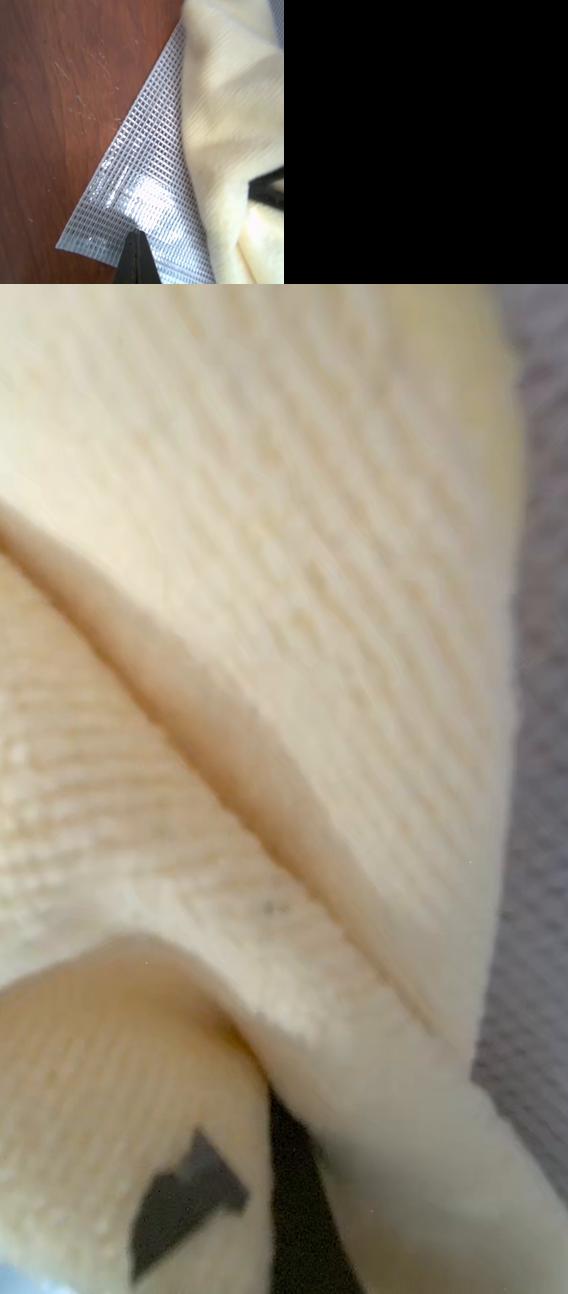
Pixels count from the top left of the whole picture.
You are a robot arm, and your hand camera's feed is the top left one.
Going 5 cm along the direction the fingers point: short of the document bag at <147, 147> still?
no

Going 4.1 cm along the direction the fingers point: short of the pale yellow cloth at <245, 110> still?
no

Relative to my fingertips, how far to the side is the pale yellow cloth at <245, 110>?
right 5 cm

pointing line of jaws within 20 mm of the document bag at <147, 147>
no

